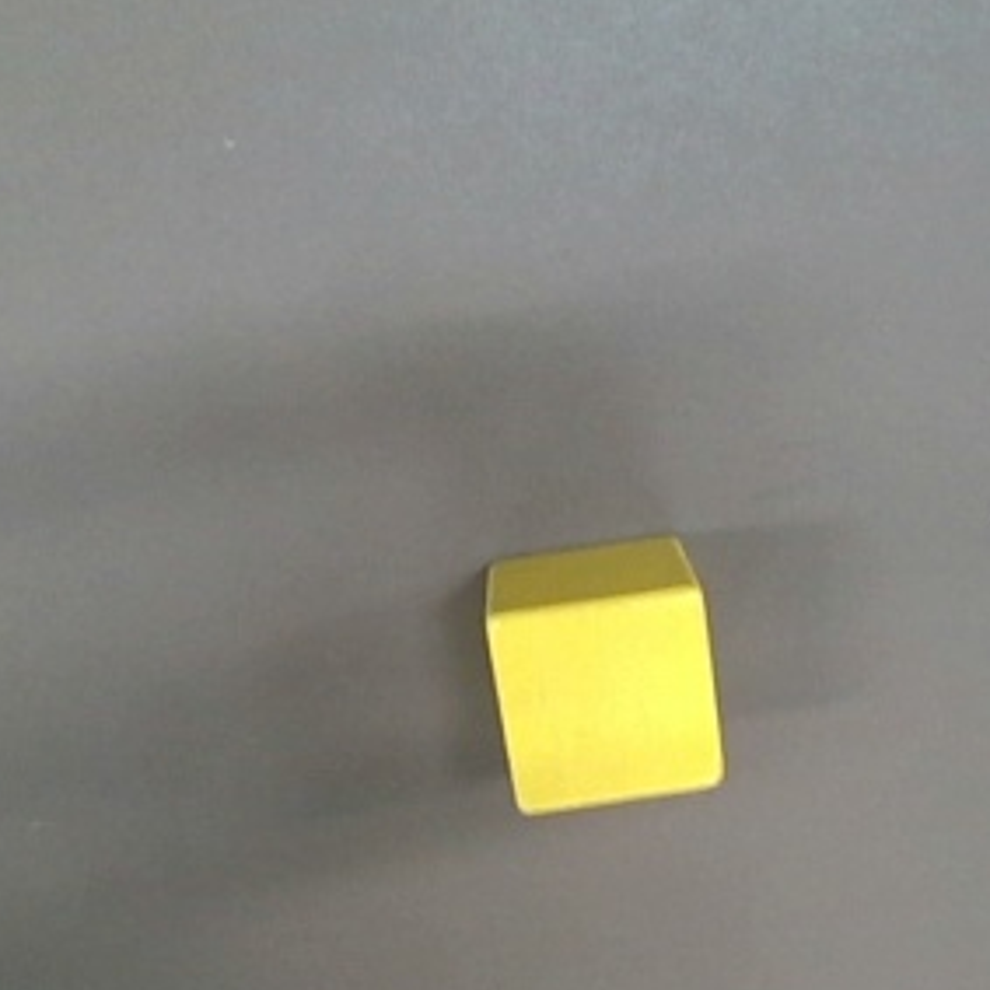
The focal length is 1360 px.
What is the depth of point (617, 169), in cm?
31.6
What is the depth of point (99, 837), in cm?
36.3
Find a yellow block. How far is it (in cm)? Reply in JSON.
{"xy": [603, 655], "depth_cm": 30.5}
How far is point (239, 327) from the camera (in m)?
0.33
